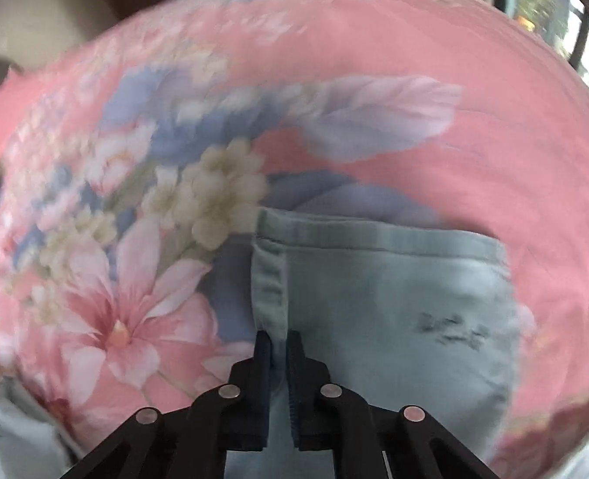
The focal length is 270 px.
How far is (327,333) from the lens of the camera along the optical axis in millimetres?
106

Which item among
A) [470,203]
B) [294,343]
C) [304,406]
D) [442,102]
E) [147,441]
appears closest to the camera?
[147,441]

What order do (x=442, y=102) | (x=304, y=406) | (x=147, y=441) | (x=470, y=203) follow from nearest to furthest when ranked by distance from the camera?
1. (x=147, y=441)
2. (x=304, y=406)
3. (x=470, y=203)
4. (x=442, y=102)

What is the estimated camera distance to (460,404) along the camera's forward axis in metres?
0.08

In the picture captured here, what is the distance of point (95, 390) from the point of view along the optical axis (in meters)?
0.10

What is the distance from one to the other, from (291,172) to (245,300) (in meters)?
0.07

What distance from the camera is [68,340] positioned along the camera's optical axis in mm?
116

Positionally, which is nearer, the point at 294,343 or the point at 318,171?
the point at 294,343

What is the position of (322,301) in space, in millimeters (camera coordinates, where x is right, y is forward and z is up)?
(12, 112, -26)

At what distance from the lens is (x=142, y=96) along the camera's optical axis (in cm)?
20.7

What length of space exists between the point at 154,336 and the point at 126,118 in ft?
0.66

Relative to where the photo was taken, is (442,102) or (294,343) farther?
(442,102)

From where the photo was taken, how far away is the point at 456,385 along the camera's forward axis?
88 millimetres

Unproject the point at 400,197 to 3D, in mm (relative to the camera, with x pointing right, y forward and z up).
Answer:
(53, 128, 22)

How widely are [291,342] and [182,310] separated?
2.19 inches

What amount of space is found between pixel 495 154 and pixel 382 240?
0.361 ft

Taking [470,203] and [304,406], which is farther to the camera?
[470,203]

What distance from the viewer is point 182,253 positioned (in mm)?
128

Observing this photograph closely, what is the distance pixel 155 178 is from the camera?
0.15 m

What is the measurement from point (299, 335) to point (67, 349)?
0.487 ft

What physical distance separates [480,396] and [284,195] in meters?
0.14

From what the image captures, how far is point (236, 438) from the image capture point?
5.8 centimetres

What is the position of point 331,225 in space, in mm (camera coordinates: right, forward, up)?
(16, 120, 6)
